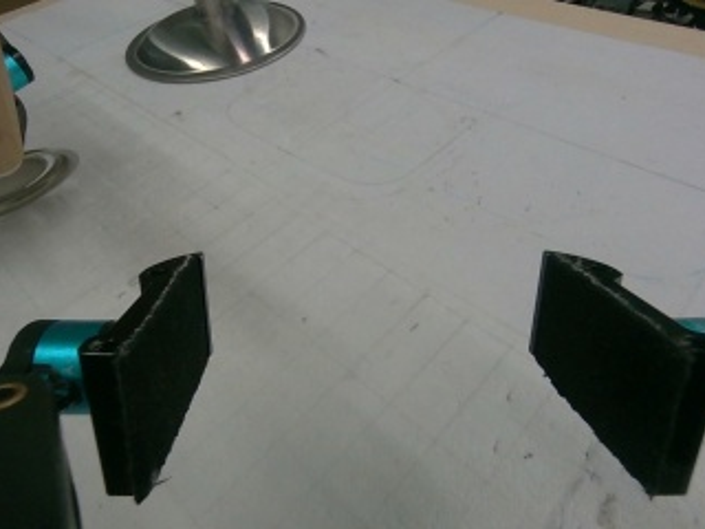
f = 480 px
**Question:** Distance, the spot at pixel column 470, row 375 to the spot at pixel column 371, row 25 in cm?
**Answer:** 31.0 centimeters.

**Question:** How far do you reckon the spot at pixel column 483, row 300 is from the spot at pixel column 353, row 164 in cm?
**Answer:** 10.9 centimeters.

**Question:** The spot at pixel column 283, row 292 closer than 10 centimeters to the lens?
**Answer:** No.

**Question:** What's the camera depth reading for the spot at pixel column 353, row 164 in cm?
**Answer:** 26.4 centimeters.

**Question:** Estimate the distance between the camera and the spot at pixel column 573, row 87. (in cm)
**Answer:** 30.3 centimeters.

**Question:** Distance, the spot at pixel column 283, row 292 to the spot at pixel column 573, row 87 in cm?
**Answer:** 22.7 centimeters.

**Question:** What's the depth to the spot at pixel column 60, row 195 in cm?
**Answer:** 26.3 centimeters.

**Question:** Estimate the depth separation of the spot at pixel column 371, row 25 relative to the spot at pixel column 483, row 300. (in cm)
**Answer:** 18.4 centimeters.

